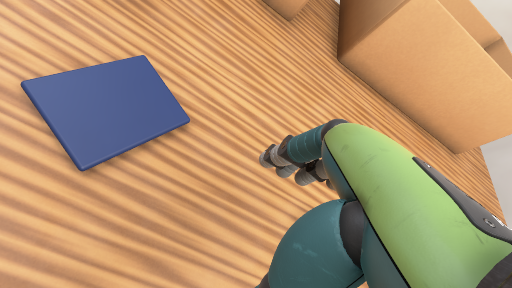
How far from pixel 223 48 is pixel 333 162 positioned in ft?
1.205

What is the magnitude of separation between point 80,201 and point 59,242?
0.035 meters

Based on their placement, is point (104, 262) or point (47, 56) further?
point (47, 56)

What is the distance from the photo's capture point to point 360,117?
1.910ft

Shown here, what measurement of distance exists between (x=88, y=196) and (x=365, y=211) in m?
0.247

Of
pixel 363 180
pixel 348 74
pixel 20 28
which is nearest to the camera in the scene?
pixel 363 180

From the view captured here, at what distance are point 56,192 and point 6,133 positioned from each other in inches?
2.54

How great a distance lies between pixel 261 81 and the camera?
0.456 meters

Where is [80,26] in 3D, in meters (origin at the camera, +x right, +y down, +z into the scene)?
(-0.197, -0.132, 0.321)

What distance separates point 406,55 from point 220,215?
20.17 inches

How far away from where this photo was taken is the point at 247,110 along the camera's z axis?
410mm

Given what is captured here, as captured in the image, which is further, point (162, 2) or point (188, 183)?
point (162, 2)

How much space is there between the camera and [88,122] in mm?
273

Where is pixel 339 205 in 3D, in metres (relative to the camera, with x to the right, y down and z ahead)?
(0.029, 0.021, 0.098)

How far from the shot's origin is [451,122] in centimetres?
69.6

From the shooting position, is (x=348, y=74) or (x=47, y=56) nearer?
(x=47, y=56)

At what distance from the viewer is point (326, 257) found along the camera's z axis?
0.092m

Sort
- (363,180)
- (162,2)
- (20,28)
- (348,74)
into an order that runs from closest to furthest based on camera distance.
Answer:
(363,180) < (20,28) < (162,2) < (348,74)

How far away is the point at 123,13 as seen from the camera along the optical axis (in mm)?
362

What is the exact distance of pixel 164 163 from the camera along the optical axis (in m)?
0.306

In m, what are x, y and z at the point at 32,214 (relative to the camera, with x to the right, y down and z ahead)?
(-0.177, 0.056, 0.227)

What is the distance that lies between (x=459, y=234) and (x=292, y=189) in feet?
1.065

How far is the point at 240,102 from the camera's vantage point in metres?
0.409
